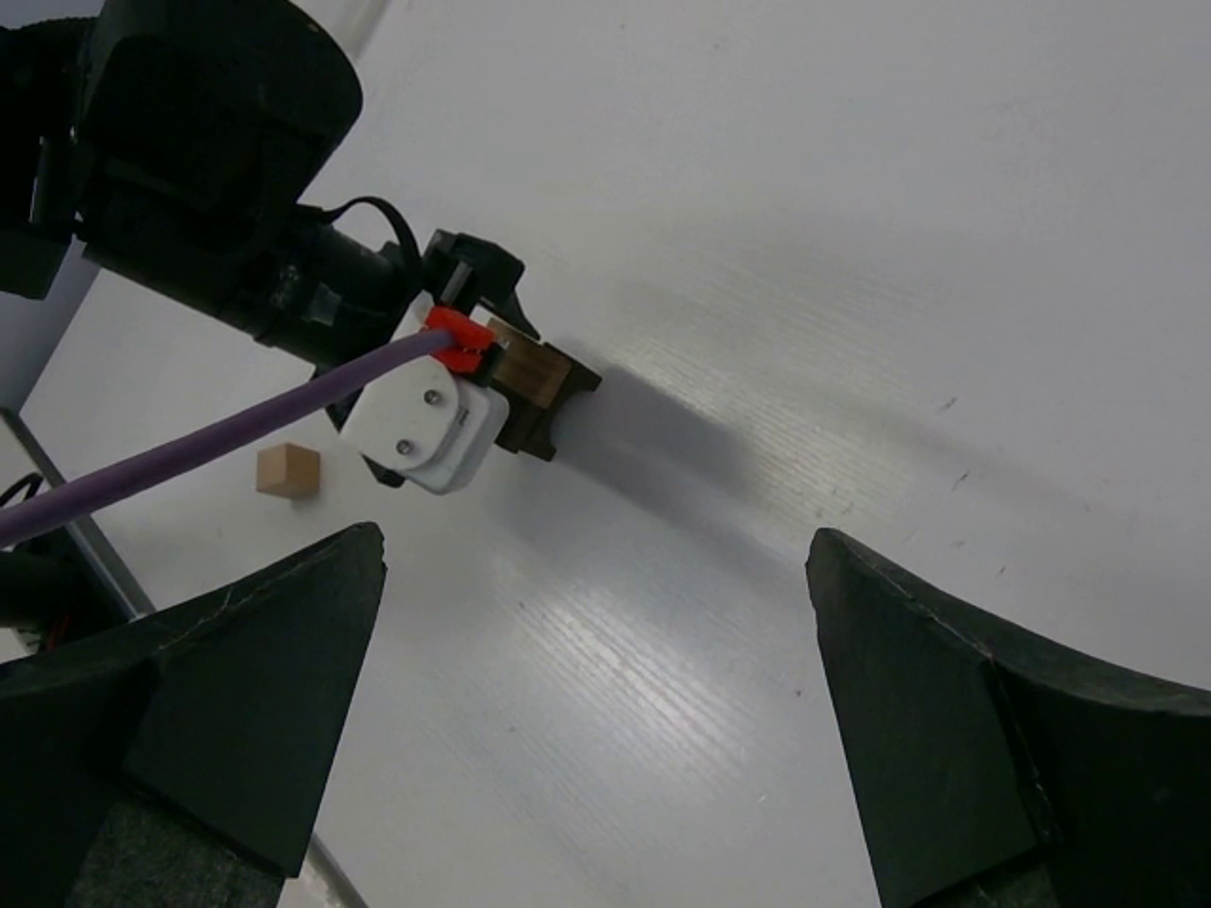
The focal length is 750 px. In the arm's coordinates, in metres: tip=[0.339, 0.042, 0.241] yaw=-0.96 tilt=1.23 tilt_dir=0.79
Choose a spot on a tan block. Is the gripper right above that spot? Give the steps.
Tan block: pixel (288, 468)
Spot straight below the gripper: (841, 624)
Offset right in the image ~ -0.358 m
Offset up in the image ~ 0.116 m
Image right, in the arm's axes = (cos(yaw), sin(yaw)) = (cos(-0.96), sin(-0.96)) = (0.574, -0.819)
Image up, in the arm's axes = (-sin(yaw), cos(yaw)) = (0.819, 0.574)
Move = offset right * image right + offset up * image up = -0.358 * (0.574, -0.819) + 0.116 * (0.819, 0.574) = (-0.110, 0.360) m
New position = tip + move = (0.339, 0.042) + (-0.110, 0.360) = (0.229, 0.402) m
Distance to move = sqrt((-0.110)**2 + 0.360**2) = 0.376 m
Lined up (within 0.02 m)? 0.376 >= 0.02, so no
